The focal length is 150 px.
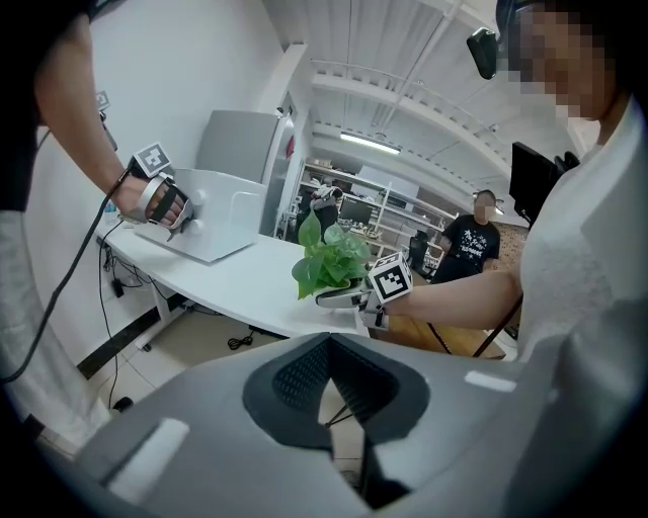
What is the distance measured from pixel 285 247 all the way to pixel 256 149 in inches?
25.49

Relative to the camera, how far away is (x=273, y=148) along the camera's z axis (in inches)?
29.84

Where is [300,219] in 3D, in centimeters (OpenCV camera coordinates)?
(-40.6, -60.8, 216.2)

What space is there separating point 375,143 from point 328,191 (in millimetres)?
1779

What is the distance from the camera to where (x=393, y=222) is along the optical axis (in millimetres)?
4196

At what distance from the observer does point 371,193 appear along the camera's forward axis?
3.485m

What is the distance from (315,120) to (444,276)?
3.732m

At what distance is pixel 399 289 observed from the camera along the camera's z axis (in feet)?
0.872

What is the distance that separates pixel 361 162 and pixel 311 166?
137.3 cm

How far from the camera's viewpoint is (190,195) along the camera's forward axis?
0.968ft

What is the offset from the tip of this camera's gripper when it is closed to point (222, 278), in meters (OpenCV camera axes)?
(-0.268, -0.009, 0.221)

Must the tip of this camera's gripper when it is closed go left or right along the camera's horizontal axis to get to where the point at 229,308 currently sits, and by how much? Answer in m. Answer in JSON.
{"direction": "left", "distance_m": 0.200}

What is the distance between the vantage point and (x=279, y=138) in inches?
29.22

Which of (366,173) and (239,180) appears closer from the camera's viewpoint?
(239,180)

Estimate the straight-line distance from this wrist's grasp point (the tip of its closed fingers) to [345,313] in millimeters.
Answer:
265

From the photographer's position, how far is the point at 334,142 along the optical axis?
3103 millimetres

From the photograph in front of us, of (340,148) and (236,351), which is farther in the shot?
(340,148)

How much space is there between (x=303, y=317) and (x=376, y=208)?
3.355 meters

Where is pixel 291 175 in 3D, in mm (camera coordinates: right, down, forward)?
(-682, -1574, 2568)

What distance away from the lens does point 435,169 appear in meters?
2.813

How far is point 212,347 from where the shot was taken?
815 mm

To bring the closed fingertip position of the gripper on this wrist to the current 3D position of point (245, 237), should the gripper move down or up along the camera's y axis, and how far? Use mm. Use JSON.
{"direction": "up", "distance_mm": 140}

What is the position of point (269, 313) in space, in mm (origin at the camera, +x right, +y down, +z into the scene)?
(-117, 105, 287)

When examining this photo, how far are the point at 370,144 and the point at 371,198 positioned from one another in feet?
3.649

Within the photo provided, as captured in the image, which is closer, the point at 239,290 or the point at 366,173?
the point at 239,290

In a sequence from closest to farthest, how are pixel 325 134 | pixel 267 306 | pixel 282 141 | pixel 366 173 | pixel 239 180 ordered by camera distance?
pixel 267 306, pixel 239 180, pixel 282 141, pixel 325 134, pixel 366 173

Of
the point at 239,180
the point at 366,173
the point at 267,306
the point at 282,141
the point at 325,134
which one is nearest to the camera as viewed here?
the point at 267,306
